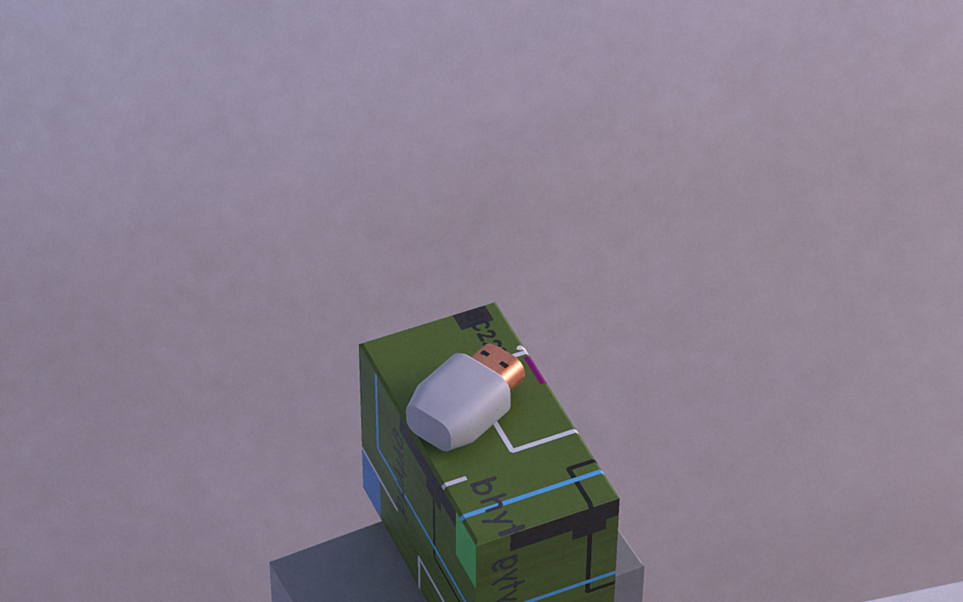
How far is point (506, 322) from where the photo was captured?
2.363ft

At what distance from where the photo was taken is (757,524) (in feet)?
4.196

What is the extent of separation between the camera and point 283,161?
1072 mm

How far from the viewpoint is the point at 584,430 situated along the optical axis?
1210 millimetres

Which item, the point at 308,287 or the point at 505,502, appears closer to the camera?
the point at 505,502

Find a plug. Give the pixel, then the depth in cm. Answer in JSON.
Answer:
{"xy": [464, 397], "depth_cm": 68.7}

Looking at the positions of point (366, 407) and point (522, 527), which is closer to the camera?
point (522, 527)

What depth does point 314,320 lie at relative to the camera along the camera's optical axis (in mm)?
1130

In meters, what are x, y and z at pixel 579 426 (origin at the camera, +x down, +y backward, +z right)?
(0.048, -1.208, 0.038)

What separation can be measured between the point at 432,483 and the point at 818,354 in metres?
0.544

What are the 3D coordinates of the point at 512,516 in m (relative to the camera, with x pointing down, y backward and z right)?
(0.047, -0.678, 0.007)

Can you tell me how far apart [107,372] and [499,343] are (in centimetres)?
42.8

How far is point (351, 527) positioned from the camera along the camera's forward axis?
1.213m

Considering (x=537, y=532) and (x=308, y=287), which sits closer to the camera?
(x=537, y=532)

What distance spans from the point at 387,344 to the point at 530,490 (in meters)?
0.055

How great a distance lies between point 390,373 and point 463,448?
0.093ft

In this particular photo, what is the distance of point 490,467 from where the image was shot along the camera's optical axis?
0.688 m

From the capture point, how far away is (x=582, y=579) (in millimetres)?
697
